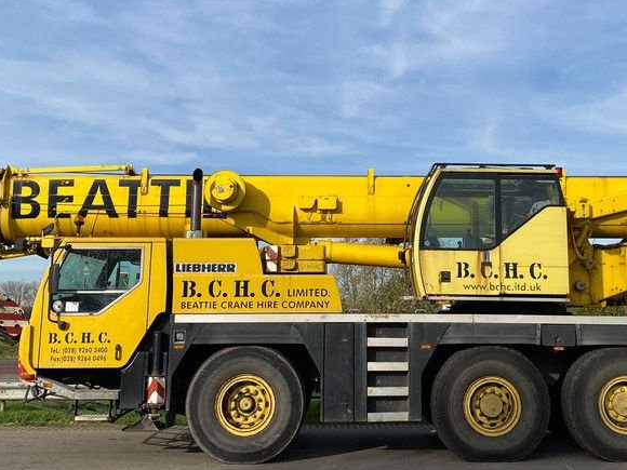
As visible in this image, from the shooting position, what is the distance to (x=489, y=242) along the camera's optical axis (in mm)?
9975

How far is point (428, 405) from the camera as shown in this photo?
10.3 m

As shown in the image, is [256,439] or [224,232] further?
[224,232]

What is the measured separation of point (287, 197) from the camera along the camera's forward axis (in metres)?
11.2

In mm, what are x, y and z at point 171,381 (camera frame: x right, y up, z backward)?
(-1659, -1724, -9970)

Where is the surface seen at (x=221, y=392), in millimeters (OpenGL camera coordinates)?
(-1064, -1839, -9841)

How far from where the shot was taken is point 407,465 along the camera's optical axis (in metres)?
9.58

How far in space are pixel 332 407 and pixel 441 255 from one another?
7.39 ft

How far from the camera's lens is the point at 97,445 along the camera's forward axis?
11287 millimetres

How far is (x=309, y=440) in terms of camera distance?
11.6 metres

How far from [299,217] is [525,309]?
10.8 ft

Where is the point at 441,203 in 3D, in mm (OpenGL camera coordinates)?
(1614, 391, -10102)

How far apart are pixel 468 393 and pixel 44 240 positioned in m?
5.56

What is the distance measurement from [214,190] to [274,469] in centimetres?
368

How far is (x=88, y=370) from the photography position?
10187 mm

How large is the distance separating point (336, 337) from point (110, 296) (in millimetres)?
2785

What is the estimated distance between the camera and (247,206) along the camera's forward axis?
36.7 ft

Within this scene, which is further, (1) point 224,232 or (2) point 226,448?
(1) point 224,232

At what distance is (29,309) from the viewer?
11010mm

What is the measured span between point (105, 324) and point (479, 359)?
452cm
